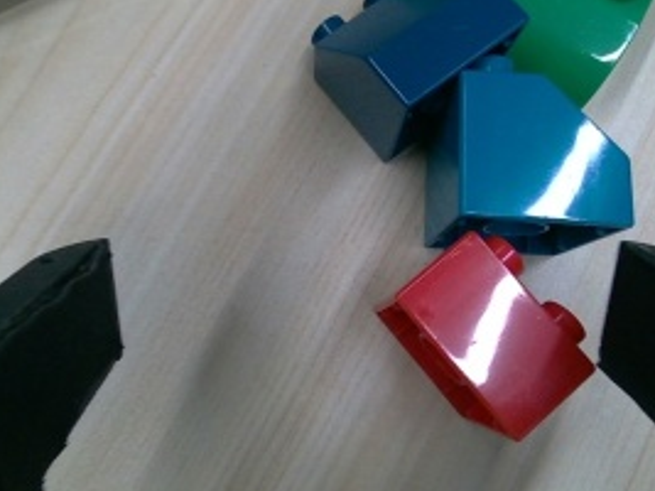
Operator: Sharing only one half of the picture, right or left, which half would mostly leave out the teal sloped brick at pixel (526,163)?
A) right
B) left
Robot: B
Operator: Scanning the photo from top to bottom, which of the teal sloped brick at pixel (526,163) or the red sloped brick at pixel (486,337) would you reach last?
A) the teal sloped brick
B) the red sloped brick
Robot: B
